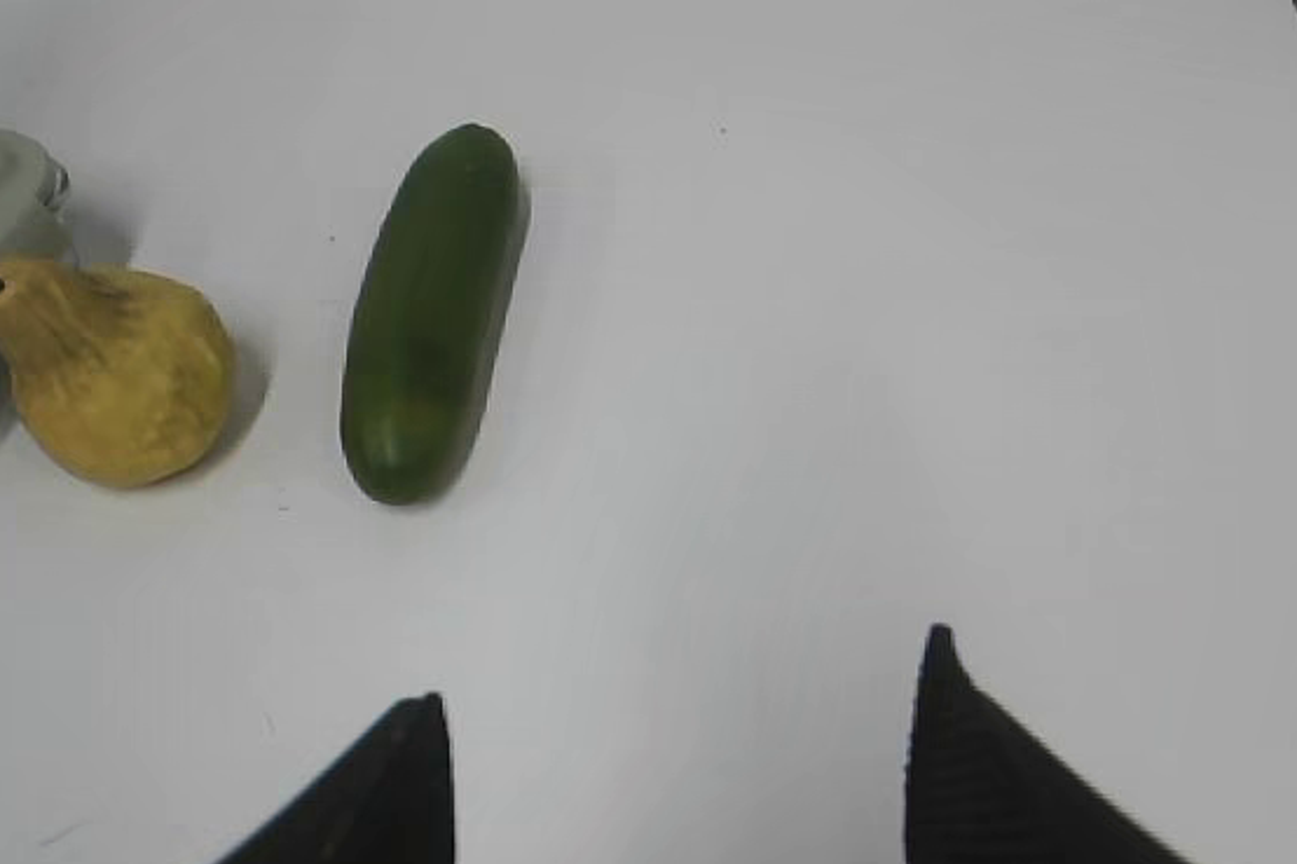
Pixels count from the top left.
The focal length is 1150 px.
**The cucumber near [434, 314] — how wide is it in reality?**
5.5 cm

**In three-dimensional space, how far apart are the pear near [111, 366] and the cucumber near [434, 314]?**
10.3 cm

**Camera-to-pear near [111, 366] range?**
36.3 cm

